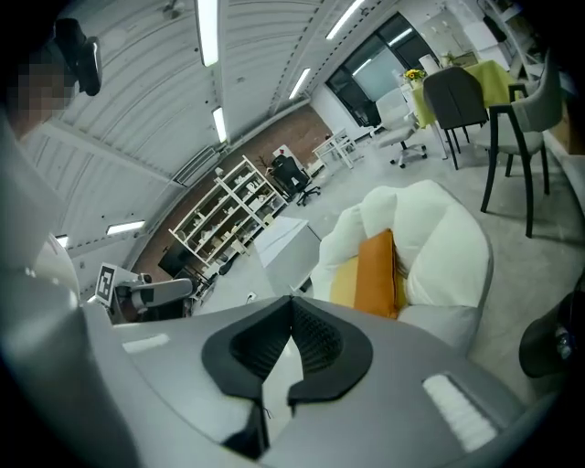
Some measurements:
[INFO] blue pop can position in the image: Can't see any blue pop can
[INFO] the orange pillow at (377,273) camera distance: 0.45 metres
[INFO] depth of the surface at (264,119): 3.89 metres
